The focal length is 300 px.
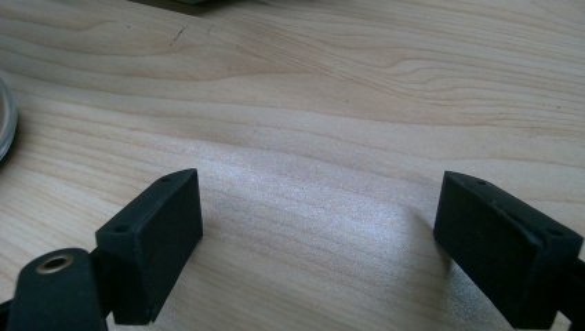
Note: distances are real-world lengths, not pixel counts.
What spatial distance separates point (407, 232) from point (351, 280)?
3.8 cm

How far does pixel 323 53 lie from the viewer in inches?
8.61

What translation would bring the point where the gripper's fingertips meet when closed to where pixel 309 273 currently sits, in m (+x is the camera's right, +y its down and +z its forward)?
(0.000, 0.045, 0.029)

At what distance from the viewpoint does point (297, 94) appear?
0.20 m

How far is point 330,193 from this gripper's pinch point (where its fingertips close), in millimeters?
52

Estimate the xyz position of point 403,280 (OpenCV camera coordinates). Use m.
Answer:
(0.052, 0.054, 0.139)

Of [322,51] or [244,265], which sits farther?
[322,51]

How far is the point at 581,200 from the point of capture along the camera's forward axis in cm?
15.7

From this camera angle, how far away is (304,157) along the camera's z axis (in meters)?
0.17

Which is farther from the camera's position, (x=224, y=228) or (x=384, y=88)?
(x=384, y=88)

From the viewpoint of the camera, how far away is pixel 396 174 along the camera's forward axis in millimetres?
168

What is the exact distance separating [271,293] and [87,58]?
20.8 cm

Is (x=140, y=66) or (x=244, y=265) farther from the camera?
(x=140, y=66)

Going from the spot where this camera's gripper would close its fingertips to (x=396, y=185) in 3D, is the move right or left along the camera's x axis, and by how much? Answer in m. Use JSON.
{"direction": "right", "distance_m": 0.049}

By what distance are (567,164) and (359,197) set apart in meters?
0.12

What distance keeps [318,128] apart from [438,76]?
0.312ft

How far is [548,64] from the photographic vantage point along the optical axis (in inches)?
8.16

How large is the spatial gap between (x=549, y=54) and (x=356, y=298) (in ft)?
0.73

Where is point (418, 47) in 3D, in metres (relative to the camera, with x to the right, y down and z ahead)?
(0.093, -0.087, 0.220)

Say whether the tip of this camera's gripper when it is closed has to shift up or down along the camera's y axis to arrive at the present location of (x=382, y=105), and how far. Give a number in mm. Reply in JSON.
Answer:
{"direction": "up", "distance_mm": 45}

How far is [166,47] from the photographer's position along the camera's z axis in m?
0.22

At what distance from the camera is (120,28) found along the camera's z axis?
0.760ft

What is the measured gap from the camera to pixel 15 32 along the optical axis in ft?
0.75

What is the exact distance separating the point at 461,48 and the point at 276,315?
0.715 feet

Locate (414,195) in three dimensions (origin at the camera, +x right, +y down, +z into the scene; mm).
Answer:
(66, 16, 161)
